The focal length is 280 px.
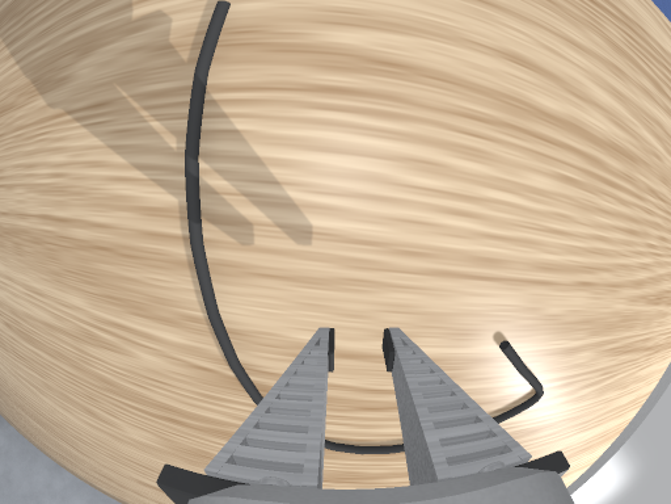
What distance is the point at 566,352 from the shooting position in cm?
14.6

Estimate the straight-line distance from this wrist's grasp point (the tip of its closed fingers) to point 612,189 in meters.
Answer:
0.171

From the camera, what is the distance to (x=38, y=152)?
103 mm

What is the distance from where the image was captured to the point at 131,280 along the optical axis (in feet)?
0.426

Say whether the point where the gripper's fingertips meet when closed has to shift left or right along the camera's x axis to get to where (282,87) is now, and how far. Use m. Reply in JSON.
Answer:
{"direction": "left", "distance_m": 0.030}

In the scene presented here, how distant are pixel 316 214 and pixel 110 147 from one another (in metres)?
0.114

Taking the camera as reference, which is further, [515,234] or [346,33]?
[515,234]

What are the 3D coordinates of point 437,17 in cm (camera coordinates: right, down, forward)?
(4.4, -10.1, 8.8)

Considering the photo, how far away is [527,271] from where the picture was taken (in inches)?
4.94

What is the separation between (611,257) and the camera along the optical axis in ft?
0.402

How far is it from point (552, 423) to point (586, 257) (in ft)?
0.568

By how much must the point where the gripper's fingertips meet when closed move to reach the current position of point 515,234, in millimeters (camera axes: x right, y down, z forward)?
(79, -42, 13)

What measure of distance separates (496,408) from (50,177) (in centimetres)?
33.9

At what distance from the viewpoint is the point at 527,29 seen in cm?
8.5

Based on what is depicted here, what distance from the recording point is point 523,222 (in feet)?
0.384

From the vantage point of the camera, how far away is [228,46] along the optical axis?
0.307ft

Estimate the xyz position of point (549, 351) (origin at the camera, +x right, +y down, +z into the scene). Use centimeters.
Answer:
(14.3, 6.6, 14.4)

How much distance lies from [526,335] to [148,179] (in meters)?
0.222

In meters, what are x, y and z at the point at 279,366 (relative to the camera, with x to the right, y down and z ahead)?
(-0.030, 0.063, 0.145)

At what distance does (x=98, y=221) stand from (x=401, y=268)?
16.3 cm

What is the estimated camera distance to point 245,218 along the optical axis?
0.389ft

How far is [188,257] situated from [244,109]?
73 mm
